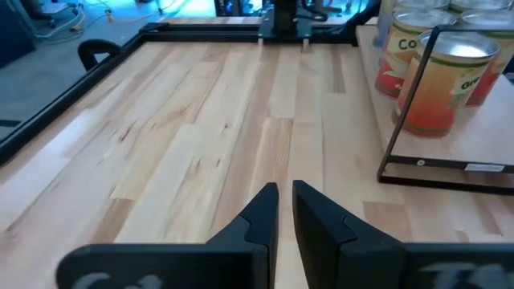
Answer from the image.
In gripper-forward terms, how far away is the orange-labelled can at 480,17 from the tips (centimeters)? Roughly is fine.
The orange-labelled can at 480,17: 24 cm.
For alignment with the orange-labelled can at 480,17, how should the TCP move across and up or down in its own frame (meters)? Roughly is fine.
Go 0.25 m to the right and 0.09 m up.
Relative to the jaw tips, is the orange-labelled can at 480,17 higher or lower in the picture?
The orange-labelled can at 480,17 is higher in the picture.
